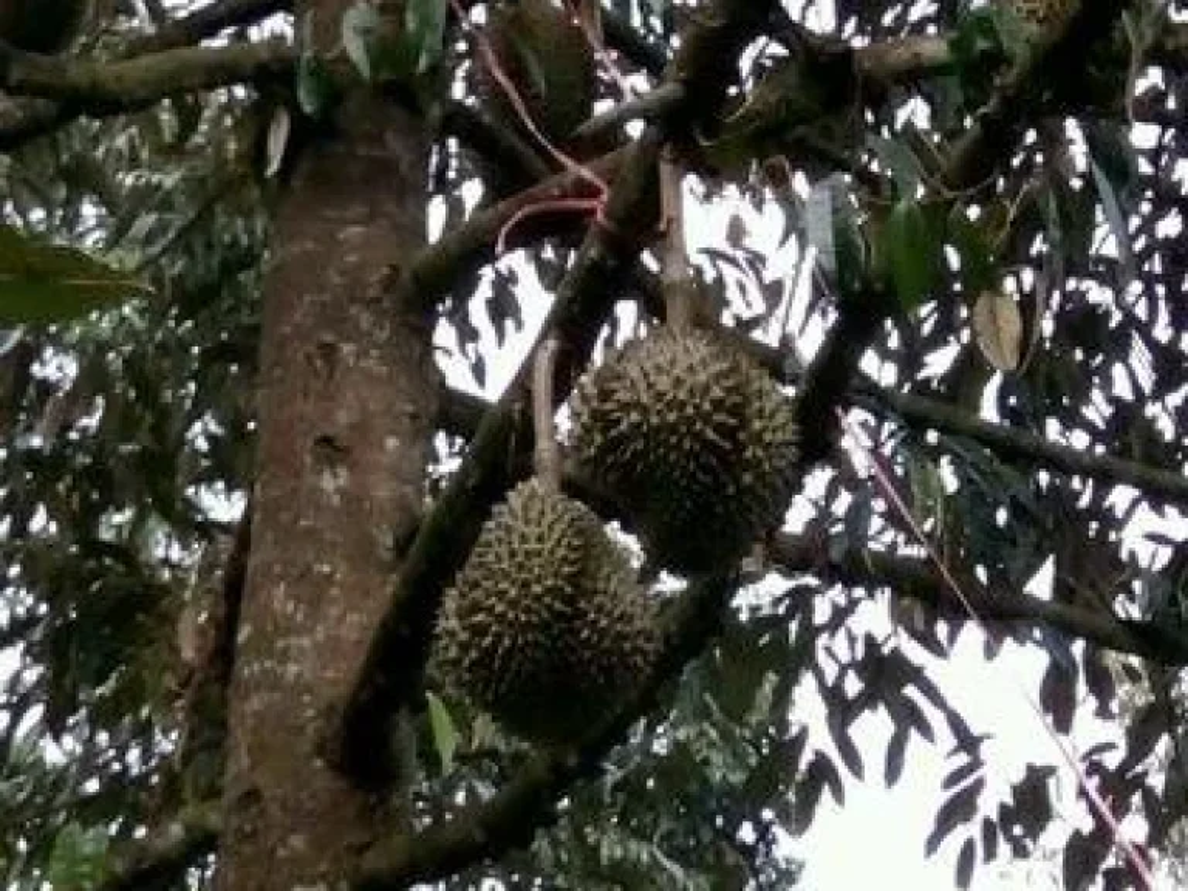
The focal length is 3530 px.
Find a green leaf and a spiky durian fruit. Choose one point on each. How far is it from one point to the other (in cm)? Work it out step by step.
Green leaf: at (1114, 220), depth ≈ 283.8 cm
Spiky durian fruit: at (546, 619), depth ≈ 279.2 cm
Gap across the image ≈ 55.7 cm
Depth gap = 283.8 - 279.2 = 4.6 cm
Total distance = √(gap across the image² + depth gap²) = √(55.7² + 4.6²) = 55.9 cm
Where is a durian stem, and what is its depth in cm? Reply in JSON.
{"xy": [673, 248], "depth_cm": 272.2}
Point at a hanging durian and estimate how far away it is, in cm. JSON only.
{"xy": [689, 436], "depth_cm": 274.0}
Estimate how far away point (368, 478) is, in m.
3.598
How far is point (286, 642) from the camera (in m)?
3.453
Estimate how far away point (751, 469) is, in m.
2.761
